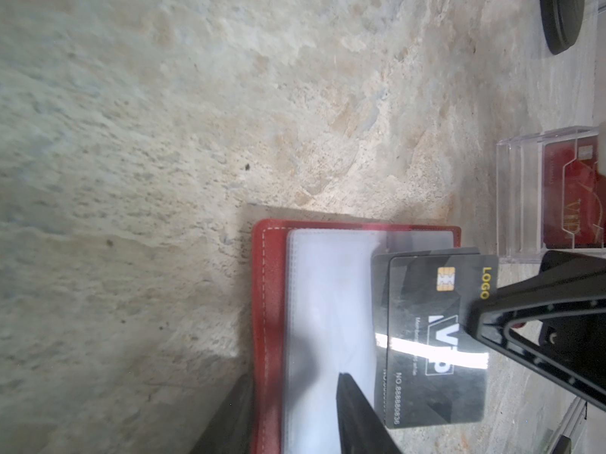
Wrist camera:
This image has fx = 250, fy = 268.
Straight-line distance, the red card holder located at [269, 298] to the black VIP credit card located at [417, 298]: 7.6 cm.
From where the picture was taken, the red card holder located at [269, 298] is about 9.6 cm away.
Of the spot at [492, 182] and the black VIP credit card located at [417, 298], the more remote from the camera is the spot at [492, 182].
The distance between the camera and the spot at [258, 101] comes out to 9.4 cm.
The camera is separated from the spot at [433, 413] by 13.1 cm.
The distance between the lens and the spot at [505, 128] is 24.5 cm.
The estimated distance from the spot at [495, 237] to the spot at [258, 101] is 24.3 cm.
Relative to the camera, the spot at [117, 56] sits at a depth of 7.0 cm.
